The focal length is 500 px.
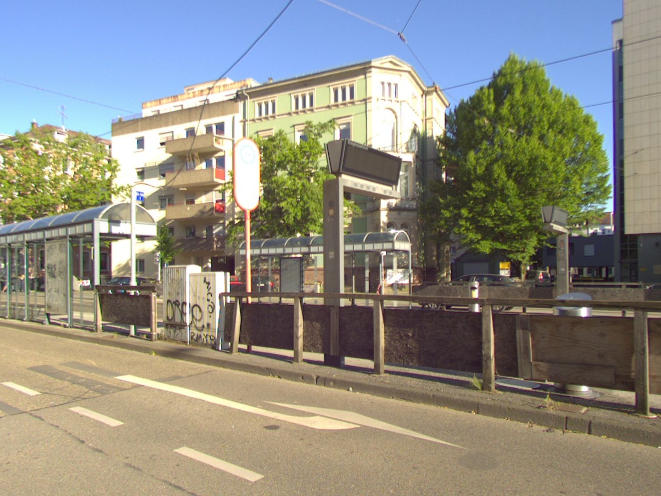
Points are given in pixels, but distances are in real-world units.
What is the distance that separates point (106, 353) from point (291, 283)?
14.1 m

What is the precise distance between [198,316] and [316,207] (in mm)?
21839

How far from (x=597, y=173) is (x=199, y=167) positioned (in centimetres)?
2979

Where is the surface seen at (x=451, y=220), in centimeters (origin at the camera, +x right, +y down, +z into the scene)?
(722, -160, 3051)

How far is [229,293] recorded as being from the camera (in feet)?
27.6

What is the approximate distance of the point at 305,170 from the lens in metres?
33.4

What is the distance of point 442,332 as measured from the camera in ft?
19.6

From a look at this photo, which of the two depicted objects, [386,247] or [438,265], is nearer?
[386,247]

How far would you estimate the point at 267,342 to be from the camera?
25.6ft

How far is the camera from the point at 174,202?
43447 millimetres

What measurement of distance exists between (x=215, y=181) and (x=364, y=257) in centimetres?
1381

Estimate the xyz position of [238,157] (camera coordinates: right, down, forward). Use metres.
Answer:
(-1.53, -1.44, 8.19)

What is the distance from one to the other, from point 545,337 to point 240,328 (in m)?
4.73

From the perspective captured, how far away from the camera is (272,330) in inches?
305

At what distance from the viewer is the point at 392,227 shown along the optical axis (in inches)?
1517

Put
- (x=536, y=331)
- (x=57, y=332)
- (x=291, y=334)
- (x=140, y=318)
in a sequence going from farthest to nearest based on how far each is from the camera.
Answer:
1. (x=57, y=332)
2. (x=140, y=318)
3. (x=291, y=334)
4. (x=536, y=331)

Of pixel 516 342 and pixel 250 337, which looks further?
pixel 250 337

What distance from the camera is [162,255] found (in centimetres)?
4380

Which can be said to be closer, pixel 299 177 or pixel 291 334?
pixel 291 334

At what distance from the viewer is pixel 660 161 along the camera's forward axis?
112 feet

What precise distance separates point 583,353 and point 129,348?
7.68 meters

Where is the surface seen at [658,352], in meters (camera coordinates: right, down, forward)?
(2.98, 0.93, 4.71)

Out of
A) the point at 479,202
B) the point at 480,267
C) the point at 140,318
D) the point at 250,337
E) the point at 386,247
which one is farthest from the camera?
the point at 480,267
